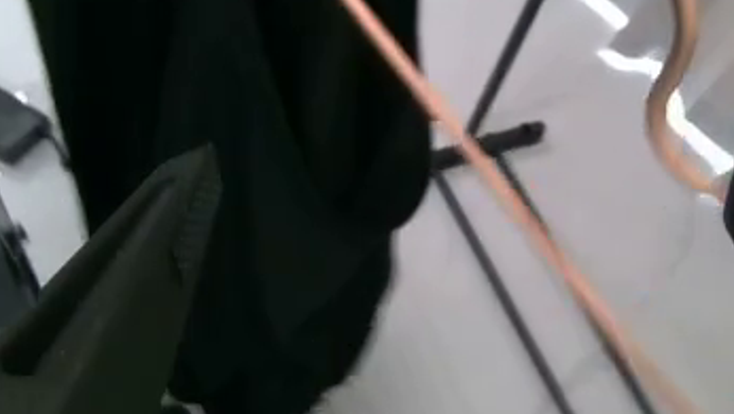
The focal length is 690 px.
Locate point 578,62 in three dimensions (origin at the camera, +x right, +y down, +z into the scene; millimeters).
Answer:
(484, -331, 1527)

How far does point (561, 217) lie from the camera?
132.6 centimetres

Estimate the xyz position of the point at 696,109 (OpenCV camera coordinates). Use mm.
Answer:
(751, -222, 1497)

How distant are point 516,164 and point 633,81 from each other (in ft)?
1.312

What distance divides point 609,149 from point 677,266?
281mm

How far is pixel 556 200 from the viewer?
1343 millimetres

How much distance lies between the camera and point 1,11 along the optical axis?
1.314m

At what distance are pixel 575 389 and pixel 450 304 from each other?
0.847 feet

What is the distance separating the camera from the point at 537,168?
1.372m

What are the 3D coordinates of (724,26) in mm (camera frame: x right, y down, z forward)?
(753, -380, 1370)

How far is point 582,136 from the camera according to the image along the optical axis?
143.0 centimetres

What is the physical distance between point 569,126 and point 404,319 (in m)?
0.580

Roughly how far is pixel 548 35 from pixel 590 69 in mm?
126

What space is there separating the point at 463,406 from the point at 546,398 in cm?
14.7

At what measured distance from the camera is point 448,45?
4.881 feet

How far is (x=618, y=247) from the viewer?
131.5 centimetres

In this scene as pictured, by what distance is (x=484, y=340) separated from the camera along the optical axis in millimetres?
1183

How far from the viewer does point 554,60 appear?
4.982 ft
